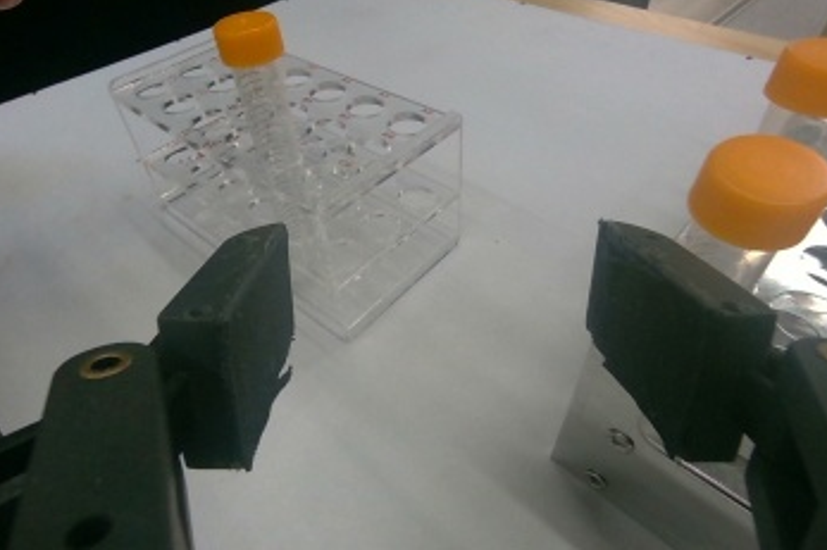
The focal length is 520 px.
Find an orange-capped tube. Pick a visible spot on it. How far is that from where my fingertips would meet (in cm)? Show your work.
Where the fingertips would meet: pixel (445, 294), depth ~ 11.2 cm
Orange-capped tube: pixel (763, 186), depth ~ 8.8 cm
Forward = object depth - fingertip depth = 8.8 - 11.2 = -2.4 cm
Right of the fingertips ~ 5.3 cm
Down from the fingertips ~ -2.0 cm
Total distance = sqrt(forward**2 + right**2 + down**2) = sqrt((-2.4)**2 + 5.3**2 + (-2.0)**2) = 6.2 cm
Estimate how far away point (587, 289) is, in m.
0.240
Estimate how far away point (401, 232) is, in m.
0.223
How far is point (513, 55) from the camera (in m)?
0.409
